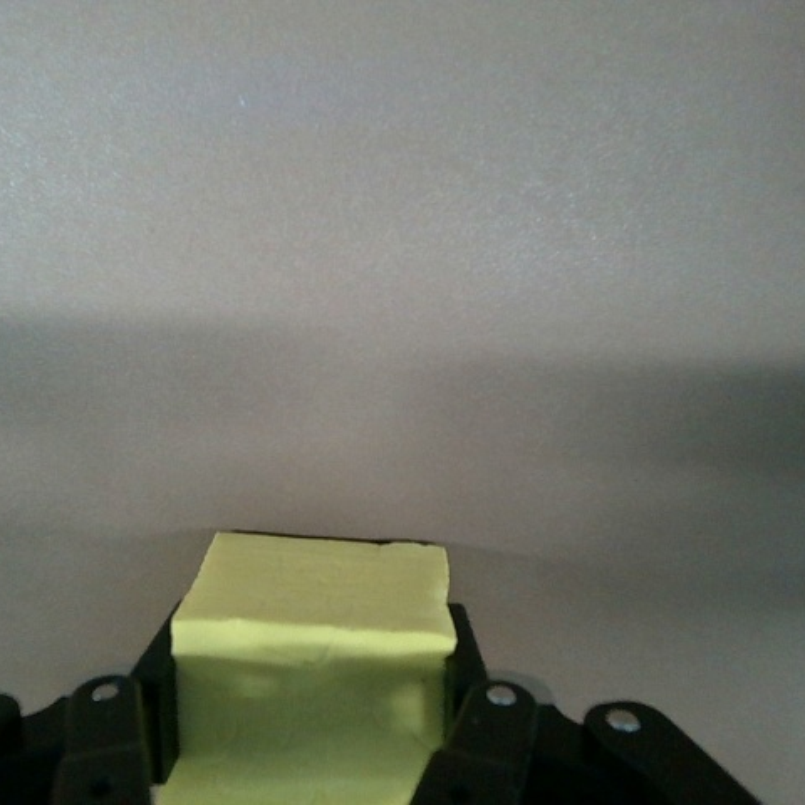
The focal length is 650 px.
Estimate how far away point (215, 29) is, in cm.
16.0
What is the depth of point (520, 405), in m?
0.180
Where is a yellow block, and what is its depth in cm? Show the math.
Position in the image: (312, 644)
Edges: (177, 667), (442, 683)
Size in pixels = √((442 − 177)² + (683 − 667)²) = 265 px
Actual size ≈ 5.3 cm
Depth = focal length × actual size / size in pixels = 650 × 5.3 / 265 = 13.0 cm
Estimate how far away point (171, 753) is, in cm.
12.9
